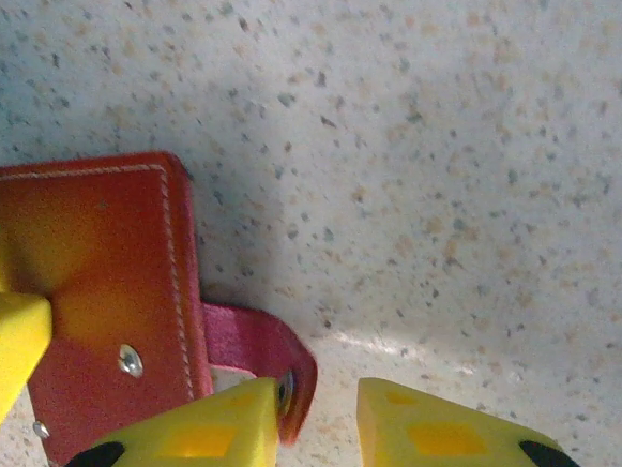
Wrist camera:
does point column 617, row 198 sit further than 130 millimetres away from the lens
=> Nope
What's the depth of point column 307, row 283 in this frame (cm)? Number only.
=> 11.6
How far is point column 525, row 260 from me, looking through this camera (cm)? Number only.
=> 9.9
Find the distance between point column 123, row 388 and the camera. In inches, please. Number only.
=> 4.8
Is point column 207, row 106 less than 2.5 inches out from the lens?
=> Nope
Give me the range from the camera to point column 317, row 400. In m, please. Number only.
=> 0.124
